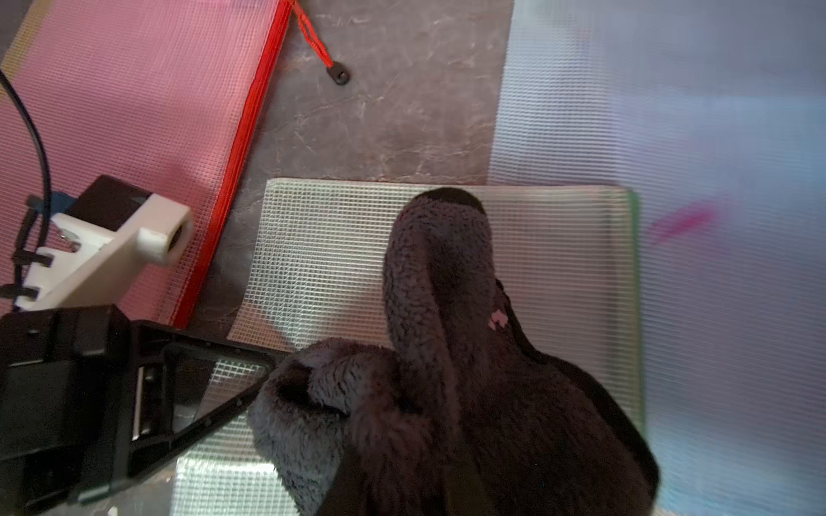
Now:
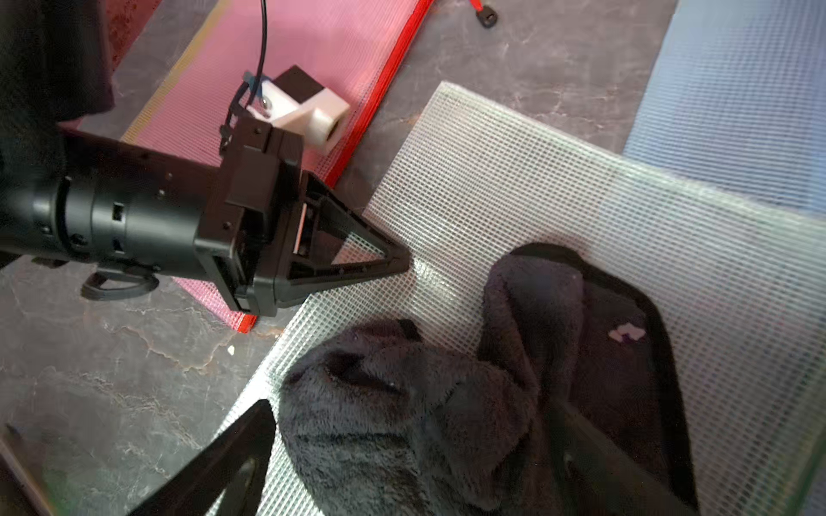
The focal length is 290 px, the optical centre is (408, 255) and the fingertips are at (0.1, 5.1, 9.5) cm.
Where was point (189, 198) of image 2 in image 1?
out of view
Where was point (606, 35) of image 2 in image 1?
[452, 88]
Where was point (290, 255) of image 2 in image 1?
[128, 444]
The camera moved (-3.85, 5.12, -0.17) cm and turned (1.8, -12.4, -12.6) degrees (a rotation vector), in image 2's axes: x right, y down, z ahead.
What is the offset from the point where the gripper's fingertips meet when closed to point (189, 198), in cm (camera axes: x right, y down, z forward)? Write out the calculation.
Same point in image 1: out of view, so can't triangulate
Estimated depth ≈ 13.1 cm
Right of the camera ≈ -9.9 cm
Down from the camera ≈ -2.4 cm
Offset = (right, down, depth) - fingertips = (-9.9, -2.4, 13.1) - (0.1, 5.1, 9.5) = (-10.0, -7.5, 3.6) cm
Between the fingers? no
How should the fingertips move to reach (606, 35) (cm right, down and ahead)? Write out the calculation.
Same point in image 1: (452, 88)
Lens distortion: small
With the camera's turn undone = (452, 88) rotated by (-1.8, 12.4, 12.6) degrees = (555, 110)
Parallax in y = 110 - 35 = 75 px
Pixels from centre = 110 - 255 = -145 px
Depth = (focal length * move down - pixels from centre * move ahead) / parallax = (290 * 5.12 - (-145) * (-0.17)) / 75 = (1484.8 - 24.65) / 75 = 1460.15 / 75 = 19.5 cm
Right of the camera ≈ 13.4 cm
Down from the camera ≈ -13.9 cm
Offset = (right, down, depth) - fingertips = (13.4, -13.9, 19.5) - (0.1, 5.1, 9.5) = (13.3, -19.0, 10.0) cm
Between the fingers? no
